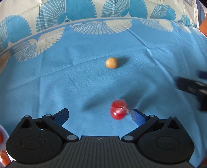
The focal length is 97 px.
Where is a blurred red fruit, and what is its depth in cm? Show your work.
Pixel: (119, 109)
Endpoints: (116, 99), (121, 119)
Span in pixels = √((121 − 116)² + (119 − 99)²) = 21 px
Real span ≈ 3.2 cm
Depth = focal length × real span / span in pixels = 97 × 3.2 / 21 = 14.8 cm
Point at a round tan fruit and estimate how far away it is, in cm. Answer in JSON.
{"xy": [112, 62], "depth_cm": 20.3}
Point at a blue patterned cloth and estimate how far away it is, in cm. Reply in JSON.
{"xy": [90, 84], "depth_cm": 19.6}
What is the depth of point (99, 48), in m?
0.26
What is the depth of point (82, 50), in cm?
25.5
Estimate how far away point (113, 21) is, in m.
0.35
